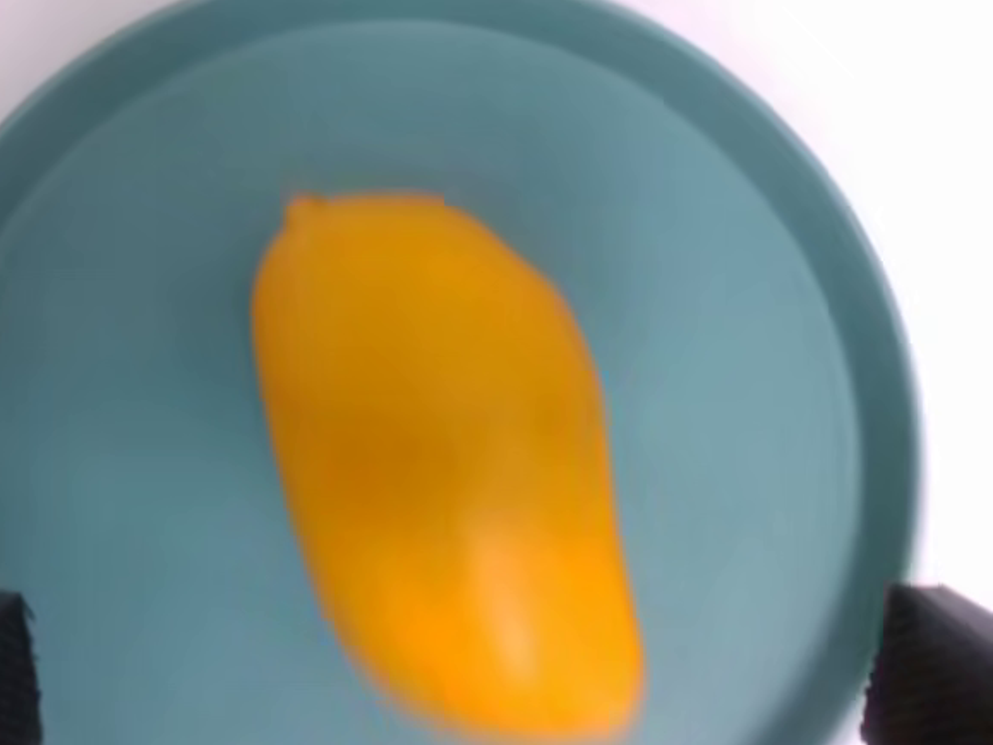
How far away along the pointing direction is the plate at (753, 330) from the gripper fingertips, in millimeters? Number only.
132
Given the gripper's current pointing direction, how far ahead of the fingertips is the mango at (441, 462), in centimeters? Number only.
6.6
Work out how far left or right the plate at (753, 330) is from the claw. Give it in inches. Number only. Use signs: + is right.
2.9
